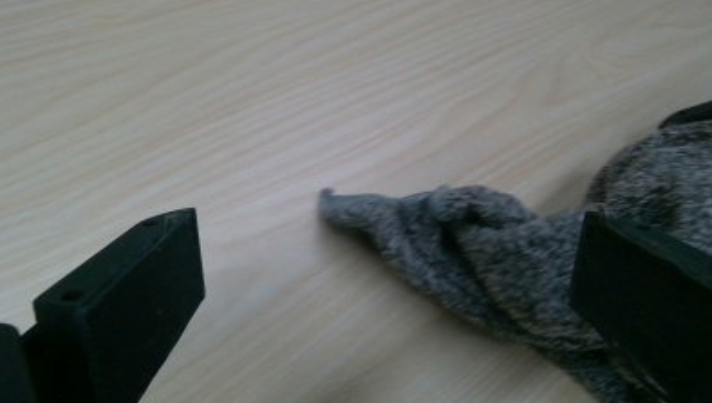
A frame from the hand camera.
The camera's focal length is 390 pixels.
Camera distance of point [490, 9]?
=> 11.6 in
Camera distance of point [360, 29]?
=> 10.1 in
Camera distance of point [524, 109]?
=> 9.4 in
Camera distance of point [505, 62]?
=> 10.3 in
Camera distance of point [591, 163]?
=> 8.8 in
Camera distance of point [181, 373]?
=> 5.4 in
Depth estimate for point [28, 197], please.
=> 6.3 in
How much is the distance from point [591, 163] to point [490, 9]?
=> 5.7 in
